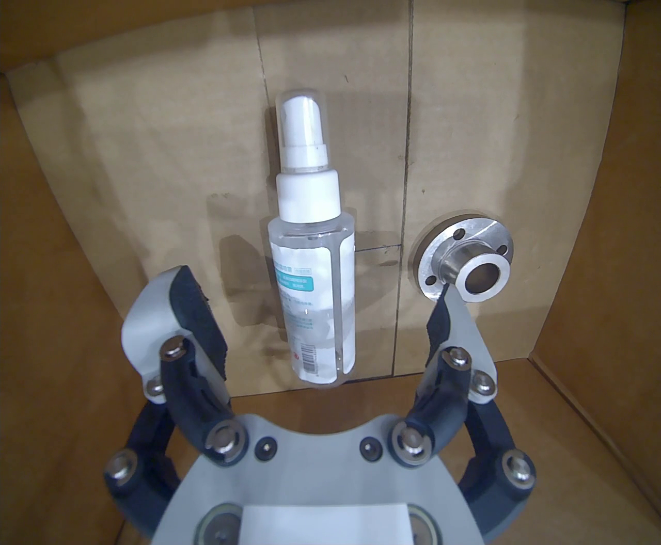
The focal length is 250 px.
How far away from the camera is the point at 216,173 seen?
0.12 meters

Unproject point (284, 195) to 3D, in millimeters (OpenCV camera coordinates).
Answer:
(-16, -33, 103)

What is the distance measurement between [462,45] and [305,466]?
168 mm

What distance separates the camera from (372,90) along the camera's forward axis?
10.9 cm

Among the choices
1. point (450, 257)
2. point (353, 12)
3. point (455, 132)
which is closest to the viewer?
point (353, 12)

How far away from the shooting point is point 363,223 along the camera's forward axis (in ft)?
0.45

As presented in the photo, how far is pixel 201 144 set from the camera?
0.12 meters

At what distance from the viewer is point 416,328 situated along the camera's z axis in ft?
0.57

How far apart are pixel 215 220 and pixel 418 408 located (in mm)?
126

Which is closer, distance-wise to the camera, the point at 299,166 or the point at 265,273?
the point at 299,166

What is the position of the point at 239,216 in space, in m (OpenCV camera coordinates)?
(-0.044, -0.032, 0.132)

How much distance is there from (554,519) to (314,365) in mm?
152

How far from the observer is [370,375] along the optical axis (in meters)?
0.19

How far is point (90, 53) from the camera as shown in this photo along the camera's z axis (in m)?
0.10

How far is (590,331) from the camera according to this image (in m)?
0.14

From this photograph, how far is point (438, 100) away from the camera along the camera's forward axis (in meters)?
0.11

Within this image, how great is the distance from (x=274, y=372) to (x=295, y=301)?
9.8cm

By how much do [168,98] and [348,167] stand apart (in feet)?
0.29

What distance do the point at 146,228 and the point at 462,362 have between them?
162 mm

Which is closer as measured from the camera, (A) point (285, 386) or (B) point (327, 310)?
(B) point (327, 310)

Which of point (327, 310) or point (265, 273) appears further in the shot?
point (265, 273)

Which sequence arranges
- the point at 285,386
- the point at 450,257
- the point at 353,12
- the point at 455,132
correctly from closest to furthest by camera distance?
1. the point at 353,12
2. the point at 455,132
3. the point at 450,257
4. the point at 285,386

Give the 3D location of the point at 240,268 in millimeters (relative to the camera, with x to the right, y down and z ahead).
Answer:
(-48, -4, 146)
